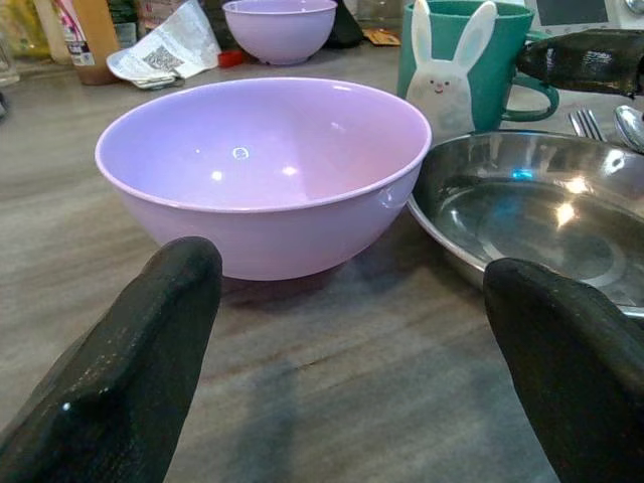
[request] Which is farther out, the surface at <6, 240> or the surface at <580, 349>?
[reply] the surface at <6, 240>
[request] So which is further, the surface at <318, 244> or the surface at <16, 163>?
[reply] the surface at <16, 163>
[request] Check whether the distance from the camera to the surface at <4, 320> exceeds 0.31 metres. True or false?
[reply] false
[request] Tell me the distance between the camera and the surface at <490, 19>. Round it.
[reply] approx. 0.23 metres
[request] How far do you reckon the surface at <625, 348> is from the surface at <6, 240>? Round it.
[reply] approx. 0.27 metres
